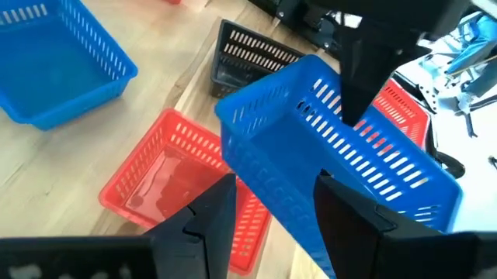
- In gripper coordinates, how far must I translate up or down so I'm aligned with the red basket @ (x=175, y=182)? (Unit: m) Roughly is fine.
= down 0.09
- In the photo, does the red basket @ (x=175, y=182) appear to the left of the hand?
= yes
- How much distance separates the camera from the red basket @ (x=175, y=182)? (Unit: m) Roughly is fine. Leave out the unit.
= 0.29
